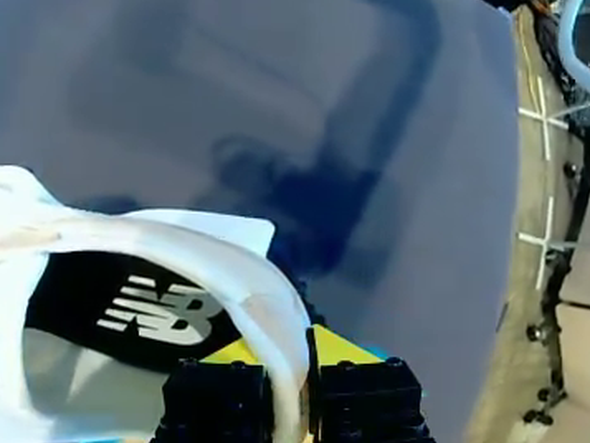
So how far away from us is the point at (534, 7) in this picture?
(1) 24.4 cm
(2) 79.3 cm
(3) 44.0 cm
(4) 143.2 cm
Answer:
4
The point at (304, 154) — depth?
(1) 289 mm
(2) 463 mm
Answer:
2
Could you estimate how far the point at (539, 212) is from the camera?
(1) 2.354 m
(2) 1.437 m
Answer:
2
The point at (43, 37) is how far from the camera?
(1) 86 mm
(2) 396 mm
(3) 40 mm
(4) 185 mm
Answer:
2
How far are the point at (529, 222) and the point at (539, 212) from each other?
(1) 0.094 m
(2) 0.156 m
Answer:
1
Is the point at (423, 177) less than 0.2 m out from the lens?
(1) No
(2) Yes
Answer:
1
